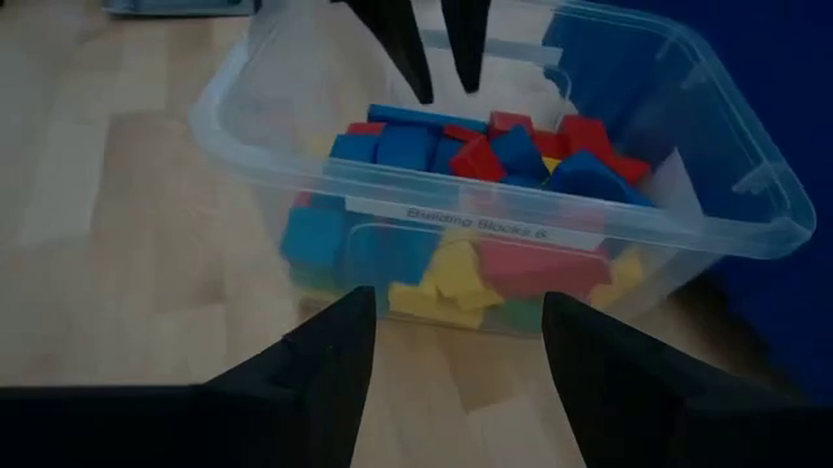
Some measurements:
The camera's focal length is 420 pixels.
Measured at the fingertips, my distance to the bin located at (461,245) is 9.2 cm.
